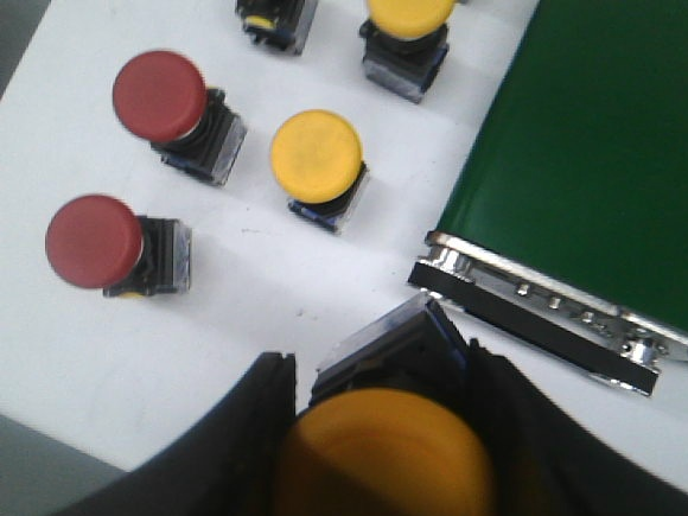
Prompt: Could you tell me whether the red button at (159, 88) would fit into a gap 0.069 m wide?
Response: Yes

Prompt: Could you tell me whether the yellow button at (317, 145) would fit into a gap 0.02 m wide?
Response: No

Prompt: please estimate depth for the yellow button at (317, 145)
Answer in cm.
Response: 24.0 cm

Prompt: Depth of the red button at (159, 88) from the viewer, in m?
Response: 0.244 m

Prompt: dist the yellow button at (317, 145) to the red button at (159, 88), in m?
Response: 0.070 m

